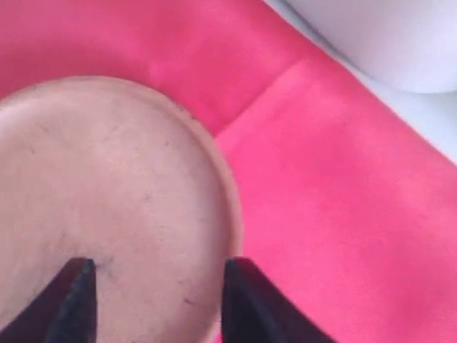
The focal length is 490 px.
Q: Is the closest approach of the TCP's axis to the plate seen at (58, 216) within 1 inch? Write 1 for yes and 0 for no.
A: 0
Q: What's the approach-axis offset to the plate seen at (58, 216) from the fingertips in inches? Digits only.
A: 4.0
